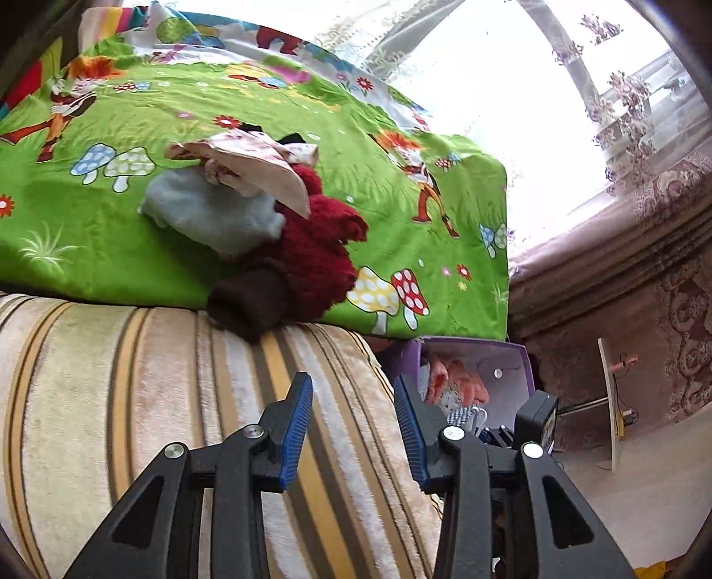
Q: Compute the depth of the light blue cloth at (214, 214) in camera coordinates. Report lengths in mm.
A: approx. 169 millimeters
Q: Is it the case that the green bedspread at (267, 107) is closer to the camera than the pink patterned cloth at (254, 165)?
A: no
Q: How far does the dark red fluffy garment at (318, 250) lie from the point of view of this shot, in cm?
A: approx. 18.5 centimeters
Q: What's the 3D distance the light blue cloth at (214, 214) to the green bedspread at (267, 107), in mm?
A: approx. 276 millimeters
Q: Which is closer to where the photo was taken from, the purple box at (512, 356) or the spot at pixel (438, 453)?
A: the spot at pixel (438, 453)
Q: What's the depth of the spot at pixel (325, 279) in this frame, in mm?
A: approx. 180 millimeters
